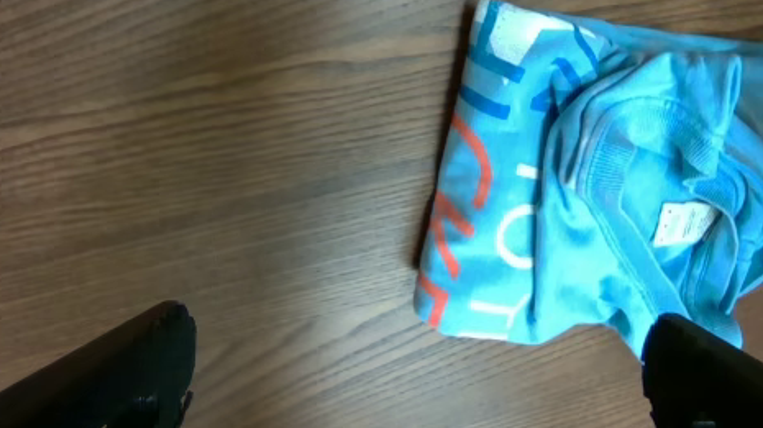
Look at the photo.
Query: If you want to line up with the blue cloth at (x=612, y=222), is it a left or a right move? Return JSON.
Result: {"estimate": "right"}
Query: Relative to the hand, does the white label at (x=686, y=217) fall on the left or right? Return JSON.
Result: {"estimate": "right"}
Query: Can you tell how far the blue cloth at (x=612, y=222) is from the camera, in inches? Return JSON.
Result: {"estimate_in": 11.8}
